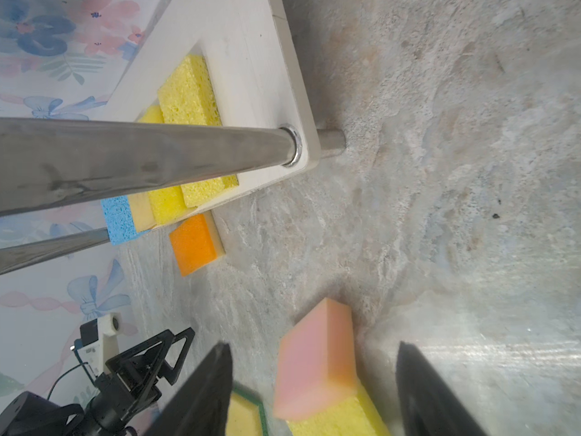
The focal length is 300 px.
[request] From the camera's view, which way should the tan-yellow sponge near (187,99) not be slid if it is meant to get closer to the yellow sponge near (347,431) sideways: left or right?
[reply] left
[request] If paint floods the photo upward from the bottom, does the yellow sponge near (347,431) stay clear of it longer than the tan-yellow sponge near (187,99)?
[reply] no
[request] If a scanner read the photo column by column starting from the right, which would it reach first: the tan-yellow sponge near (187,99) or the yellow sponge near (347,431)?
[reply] the yellow sponge
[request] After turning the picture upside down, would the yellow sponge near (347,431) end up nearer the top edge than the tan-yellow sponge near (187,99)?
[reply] yes
